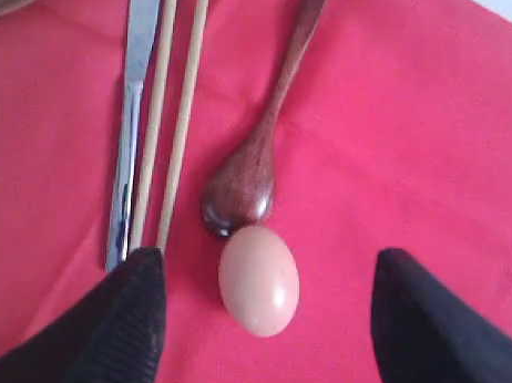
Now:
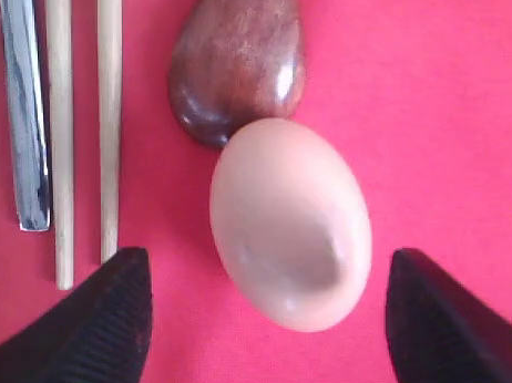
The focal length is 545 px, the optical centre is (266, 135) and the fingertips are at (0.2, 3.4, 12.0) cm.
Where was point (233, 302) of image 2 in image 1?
[217, 322]
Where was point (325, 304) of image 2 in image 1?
[273, 321]
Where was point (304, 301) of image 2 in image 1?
[263, 319]
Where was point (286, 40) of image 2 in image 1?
[267, 186]
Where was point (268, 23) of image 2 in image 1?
[259, 178]
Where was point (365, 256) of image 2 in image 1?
[295, 299]
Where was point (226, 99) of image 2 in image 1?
[232, 213]
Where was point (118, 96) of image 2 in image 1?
[173, 203]
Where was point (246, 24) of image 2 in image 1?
[248, 177]
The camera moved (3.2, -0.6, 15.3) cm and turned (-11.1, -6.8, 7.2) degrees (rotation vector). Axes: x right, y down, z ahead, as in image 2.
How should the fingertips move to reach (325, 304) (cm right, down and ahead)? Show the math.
Same point in image 1: (273, 321)
Lens distortion: small
With the camera's turn undone = (273, 321) rotated by (11.1, 6.8, -7.2) degrees = (352, 204)
Disparity in y = 204 - 304 = -100 px
Pixels from centre = 204 - 135 = 69 px
Depth = (focal length * move down - pixels from centre * move ahead) / disparity = (545 * (-0.6) - 69 * 15.3) / (-100) = (-327 - 1055.7) / (-100) = -1382.7 / (-100) = 13.8 cm
Right of the camera = (x - centre x) * depth / focal length = (325 - 266) * 13.8 / 545 = 1.5 cm
Down from the camera = (y - centre y) * depth / focal length = (304 - 135) * 13.8 / 545 = 4.3 cm
From the fingertips = (right, down, depth) - fingertips = (1.5, 4.3, 13.8) - (0.2, 3.4, 12.0) = (1.3, 0.9, 1.8) cm
Is that point where the fingertips would close? maybe
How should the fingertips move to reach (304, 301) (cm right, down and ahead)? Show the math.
Same point in image 1: (263, 319)
Lens distortion: small
With the camera's turn undone = (263, 319) rotated by (11.1, 6.8, -7.2) degrees = (343, 203)
Disparity in y = 203 - 301 = -98 px
Pixels from centre = 203 - 135 = 68 px
Depth = (focal length * move down - pixels from centre * move ahead) / disparity = (545 * (-0.6) - 68 * 15.3) / (-98) = (-327 - 1040.4) / (-98) = -1367.4 / (-98) = 14.0 cm
Right of the camera = (x - centre x) * depth / focal length = (304 - 266) * 14.0 / 545 = 1.0 cm
Down from the camera = (y - centre y) * depth / focal length = (301 - 135) * 14.0 / 545 = 4.3 cm
From the fingertips = (right, down, depth) - fingertips = (1.0, 4.3, 14.0) - (0.2, 3.4, 12.0) = (0.8, 0.9, 2.0) cm
Is that point where the fingertips would close? no
